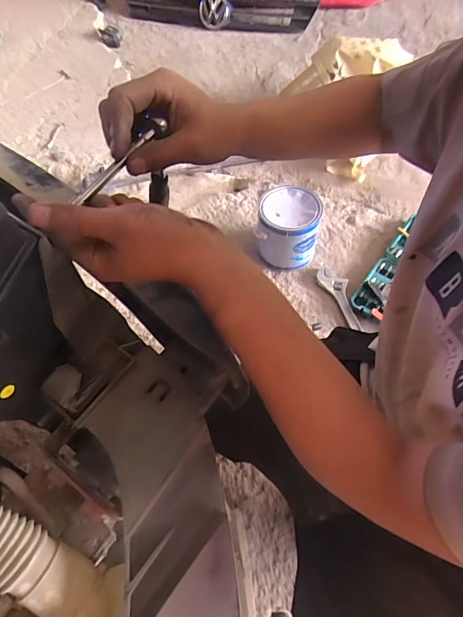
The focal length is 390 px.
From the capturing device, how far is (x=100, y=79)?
4.883 ft

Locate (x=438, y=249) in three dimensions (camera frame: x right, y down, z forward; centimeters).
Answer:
(19.3, -5.5, 36.3)

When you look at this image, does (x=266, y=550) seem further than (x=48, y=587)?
Yes

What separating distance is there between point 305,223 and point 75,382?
755 mm

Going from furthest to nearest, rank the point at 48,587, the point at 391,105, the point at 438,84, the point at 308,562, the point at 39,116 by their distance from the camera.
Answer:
the point at 39,116
the point at 308,562
the point at 391,105
the point at 438,84
the point at 48,587

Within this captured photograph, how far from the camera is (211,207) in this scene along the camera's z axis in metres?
1.180

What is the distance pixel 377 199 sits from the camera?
1240 millimetres

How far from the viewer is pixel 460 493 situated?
0.242 metres

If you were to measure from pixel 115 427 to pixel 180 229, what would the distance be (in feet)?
0.521

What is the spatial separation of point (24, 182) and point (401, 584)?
69.6 centimetres

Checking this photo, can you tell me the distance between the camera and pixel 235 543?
0.898 ft

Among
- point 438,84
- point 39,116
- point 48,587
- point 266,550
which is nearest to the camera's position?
point 48,587

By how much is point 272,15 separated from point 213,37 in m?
0.282

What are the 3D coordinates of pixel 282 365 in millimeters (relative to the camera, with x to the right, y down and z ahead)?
(37, 42, 286)

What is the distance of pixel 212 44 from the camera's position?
163.6 centimetres

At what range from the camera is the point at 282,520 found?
2.462 ft

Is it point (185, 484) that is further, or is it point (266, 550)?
point (266, 550)

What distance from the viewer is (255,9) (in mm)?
1685

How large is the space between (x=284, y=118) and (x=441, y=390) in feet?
0.964

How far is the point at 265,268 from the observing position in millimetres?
1065

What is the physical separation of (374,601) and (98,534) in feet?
1.076

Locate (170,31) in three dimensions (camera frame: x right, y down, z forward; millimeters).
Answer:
(-256, -1171, 1648)

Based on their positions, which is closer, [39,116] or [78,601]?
[78,601]
